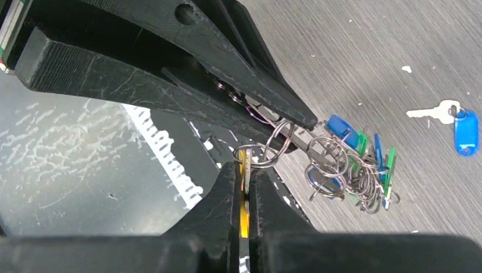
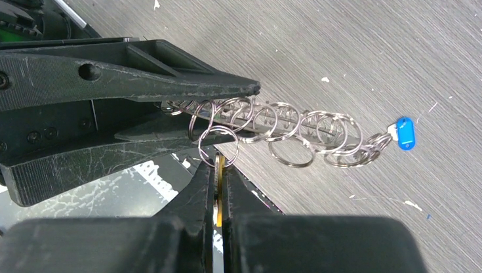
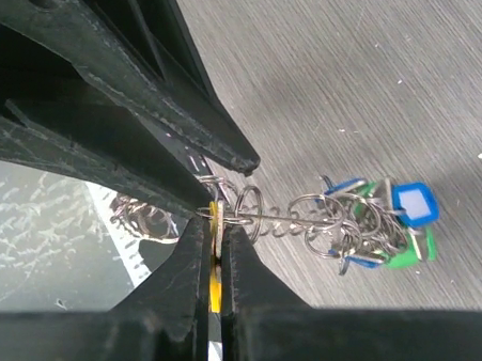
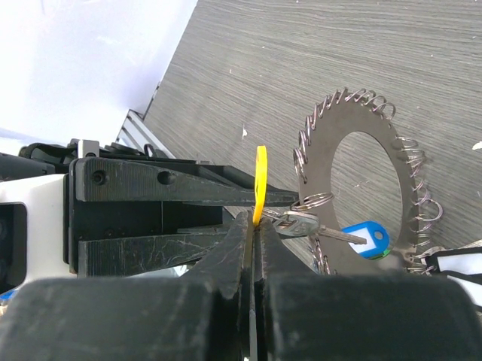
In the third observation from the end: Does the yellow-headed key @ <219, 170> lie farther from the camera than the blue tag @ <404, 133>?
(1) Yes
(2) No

(2) No

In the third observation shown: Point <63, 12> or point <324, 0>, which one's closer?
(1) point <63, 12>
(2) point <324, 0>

(1) point <63, 12>

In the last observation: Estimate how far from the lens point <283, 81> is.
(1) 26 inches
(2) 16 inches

(2) 16 inches

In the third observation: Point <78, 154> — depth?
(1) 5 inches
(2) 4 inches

(1) 5 inches

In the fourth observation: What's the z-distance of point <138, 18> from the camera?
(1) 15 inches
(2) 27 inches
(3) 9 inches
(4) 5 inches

(2) 27 inches

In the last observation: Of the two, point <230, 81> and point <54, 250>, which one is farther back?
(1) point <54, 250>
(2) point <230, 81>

(2) point <230, 81>

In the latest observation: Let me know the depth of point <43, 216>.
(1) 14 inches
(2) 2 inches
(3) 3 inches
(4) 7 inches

(4) 7 inches

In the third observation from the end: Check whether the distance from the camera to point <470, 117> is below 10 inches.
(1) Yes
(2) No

(2) No

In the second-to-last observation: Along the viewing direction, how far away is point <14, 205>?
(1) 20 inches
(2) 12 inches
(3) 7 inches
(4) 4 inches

(1) 20 inches

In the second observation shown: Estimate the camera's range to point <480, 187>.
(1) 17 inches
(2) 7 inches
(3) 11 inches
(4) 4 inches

(1) 17 inches

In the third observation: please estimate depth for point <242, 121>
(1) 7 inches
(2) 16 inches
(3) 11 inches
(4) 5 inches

(2) 16 inches

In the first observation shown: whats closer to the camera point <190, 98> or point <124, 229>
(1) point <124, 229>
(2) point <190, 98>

(2) point <190, 98>

